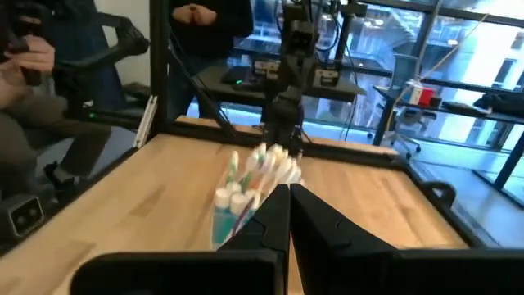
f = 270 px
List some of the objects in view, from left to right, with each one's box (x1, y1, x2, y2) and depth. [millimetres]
1. black desk: [193, 63, 366, 107], 1137 mm
2. clear plastic cup: [211, 210, 254, 250], 354 mm
3. white-capped small bottle: [212, 188, 233, 249], 353 mm
4. white-capped small bottle: [230, 193, 249, 234], 361 mm
5. toothbrush: [240, 151, 259, 193], 357 mm
6. office chair: [367, 102, 437, 160], 3144 mm
7. black bag: [474, 93, 524, 118], 2367 mm

